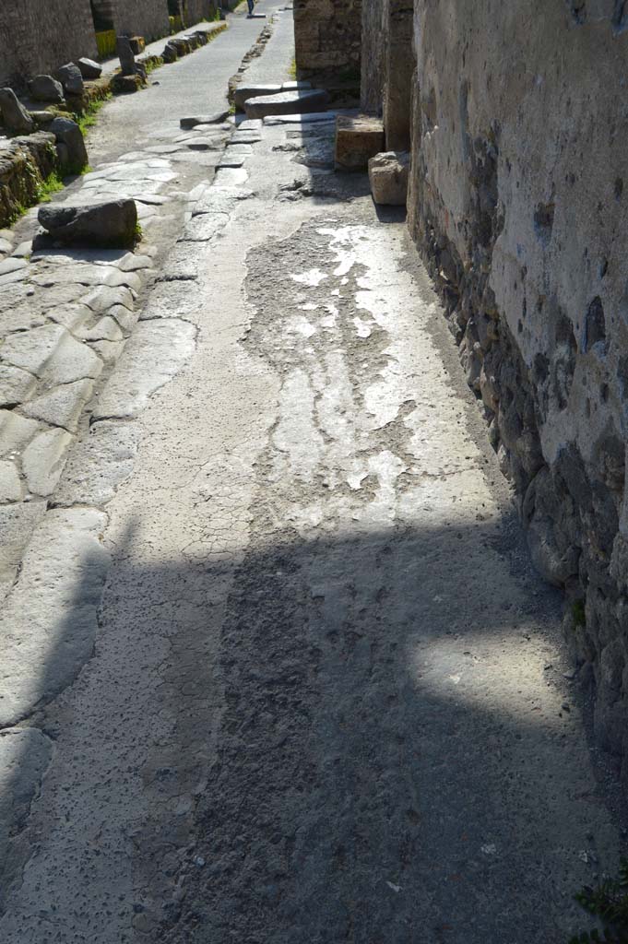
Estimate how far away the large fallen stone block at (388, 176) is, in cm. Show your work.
Endpoints: (388, 151), (388, 207)
Actual size ≈ 33.7 cm
Size in the image = 207 - 151 = 56 px
Focal length ≈ 760 px
Distance from the camera = focal length × actual size / size in the image = 760 × 33.7 / 56 = 457.4 cm
